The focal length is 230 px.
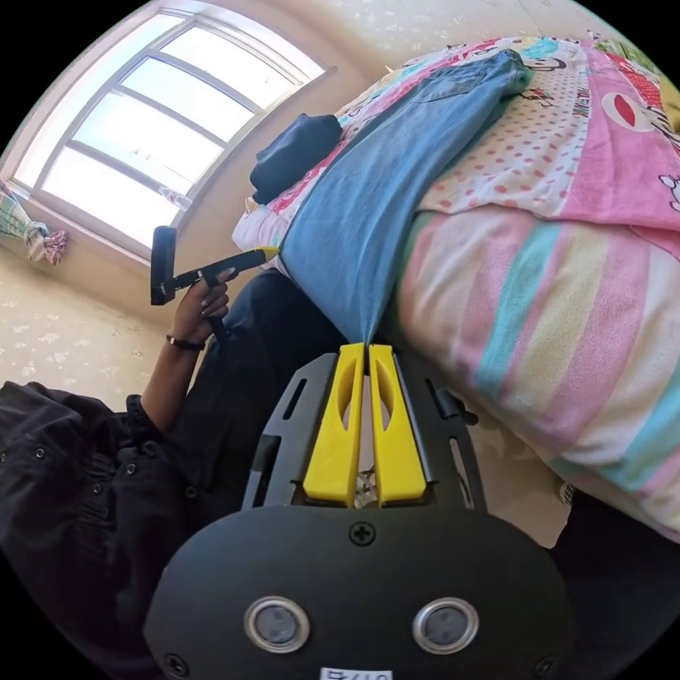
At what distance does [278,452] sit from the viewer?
2.68 inches

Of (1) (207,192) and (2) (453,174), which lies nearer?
(2) (453,174)

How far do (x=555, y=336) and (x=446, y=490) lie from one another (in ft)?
0.317

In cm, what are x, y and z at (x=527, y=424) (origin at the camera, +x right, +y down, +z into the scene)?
(12.5, 5.5, 11.4)

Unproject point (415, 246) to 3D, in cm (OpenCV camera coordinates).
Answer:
(5.8, -7.5, 16.8)

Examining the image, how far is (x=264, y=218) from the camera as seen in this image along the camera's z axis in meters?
0.589

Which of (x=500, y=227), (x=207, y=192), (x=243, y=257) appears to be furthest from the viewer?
(x=207, y=192)

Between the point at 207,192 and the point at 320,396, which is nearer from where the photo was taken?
the point at 320,396

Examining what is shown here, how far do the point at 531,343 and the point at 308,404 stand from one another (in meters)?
0.116

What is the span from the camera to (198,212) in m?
1.200

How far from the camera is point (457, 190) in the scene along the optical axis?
15.1 cm

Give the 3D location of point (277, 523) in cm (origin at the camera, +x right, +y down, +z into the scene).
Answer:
(-1.6, 4.3, 4.4)

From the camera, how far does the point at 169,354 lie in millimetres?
324

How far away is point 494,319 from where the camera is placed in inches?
4.56

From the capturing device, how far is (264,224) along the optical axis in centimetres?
55.4

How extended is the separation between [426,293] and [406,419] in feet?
0.357

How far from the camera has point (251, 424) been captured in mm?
322

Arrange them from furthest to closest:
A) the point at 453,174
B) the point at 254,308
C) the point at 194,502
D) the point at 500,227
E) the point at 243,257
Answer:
the point at 254,308, the point at 243,257, the point at 194,502, the point at 453,174, the point at 500,227

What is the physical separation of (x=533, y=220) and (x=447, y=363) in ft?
0.398

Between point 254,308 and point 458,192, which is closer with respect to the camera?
point 458,192

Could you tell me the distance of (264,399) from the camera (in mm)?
346

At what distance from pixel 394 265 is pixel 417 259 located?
21 millimetres

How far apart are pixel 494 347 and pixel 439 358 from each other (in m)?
0.056
